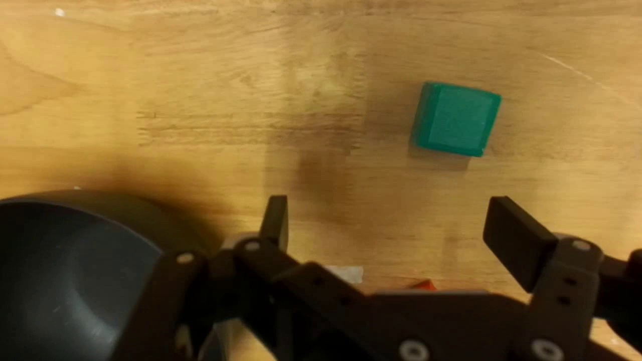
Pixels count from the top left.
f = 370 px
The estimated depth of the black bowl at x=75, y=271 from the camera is 262 mm.
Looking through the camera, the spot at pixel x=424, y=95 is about 204 mm away.
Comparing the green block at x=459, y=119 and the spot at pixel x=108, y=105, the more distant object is the spot at pixel x=108, y=105.
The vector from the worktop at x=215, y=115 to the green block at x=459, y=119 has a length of 141 mm.
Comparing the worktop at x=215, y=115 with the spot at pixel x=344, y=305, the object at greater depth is the worktop at x=215, y=115.
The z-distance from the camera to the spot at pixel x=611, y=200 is 219 mm.
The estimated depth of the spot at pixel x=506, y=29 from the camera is 202 mm.
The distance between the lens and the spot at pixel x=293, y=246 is 243 mm.
